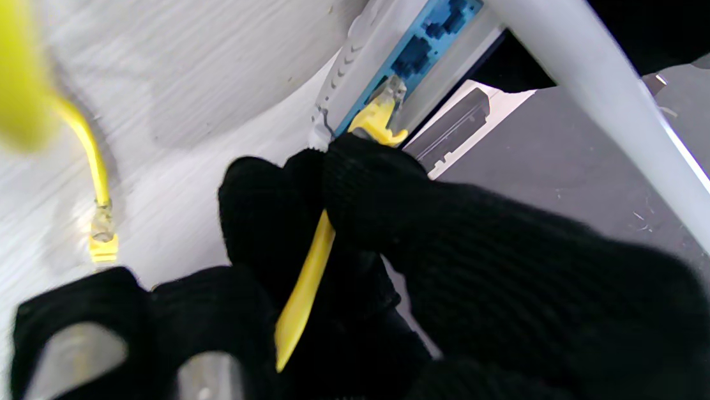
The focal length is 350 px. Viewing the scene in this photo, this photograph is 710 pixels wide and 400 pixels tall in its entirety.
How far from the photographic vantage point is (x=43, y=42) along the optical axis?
3.54 inches

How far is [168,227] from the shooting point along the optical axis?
21.7 centimetres

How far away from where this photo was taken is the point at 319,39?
0.19 metres

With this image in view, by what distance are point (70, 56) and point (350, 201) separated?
0.10 meters

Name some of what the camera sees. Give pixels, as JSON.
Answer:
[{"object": "yellow cable", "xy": [306, 284]}]

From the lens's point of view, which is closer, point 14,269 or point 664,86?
point 14,269

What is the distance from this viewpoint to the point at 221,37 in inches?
5.45

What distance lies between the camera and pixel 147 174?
6.49 inches

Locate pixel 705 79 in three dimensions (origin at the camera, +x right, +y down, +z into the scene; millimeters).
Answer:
(516, -178, 536)

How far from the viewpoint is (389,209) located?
0.230 feet

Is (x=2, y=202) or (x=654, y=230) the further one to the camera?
(x=654, y=230)

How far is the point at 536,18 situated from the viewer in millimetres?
76

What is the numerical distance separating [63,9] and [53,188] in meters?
0.07

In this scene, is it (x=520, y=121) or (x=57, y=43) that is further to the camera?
(x=520, y=121)

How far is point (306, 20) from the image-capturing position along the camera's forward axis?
17.3 centimetres

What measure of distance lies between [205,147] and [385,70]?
11.7 centimetres

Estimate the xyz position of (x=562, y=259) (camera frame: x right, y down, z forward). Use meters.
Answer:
(0.029, 0.008, 0.051)
